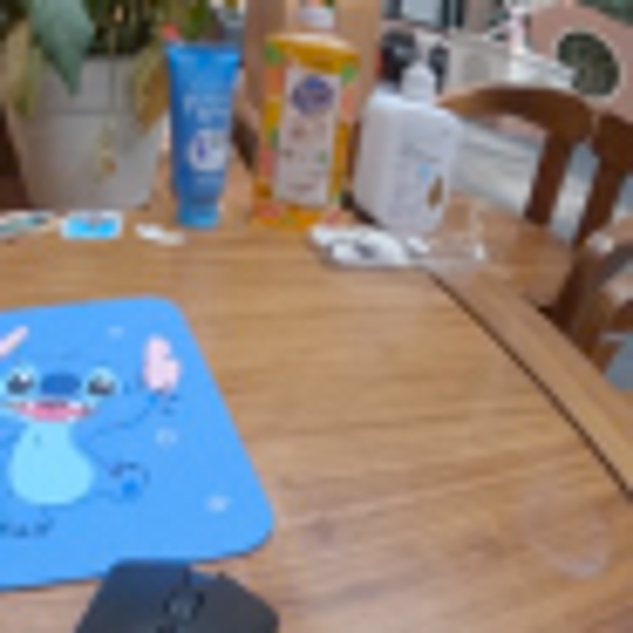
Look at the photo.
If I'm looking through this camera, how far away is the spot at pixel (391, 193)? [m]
0.561
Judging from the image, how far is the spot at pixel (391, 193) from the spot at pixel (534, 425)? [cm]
28.3
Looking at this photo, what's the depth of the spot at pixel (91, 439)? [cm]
25.9
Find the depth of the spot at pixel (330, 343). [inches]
14.8
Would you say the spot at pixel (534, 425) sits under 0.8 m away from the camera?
yes
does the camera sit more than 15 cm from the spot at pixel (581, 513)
yes
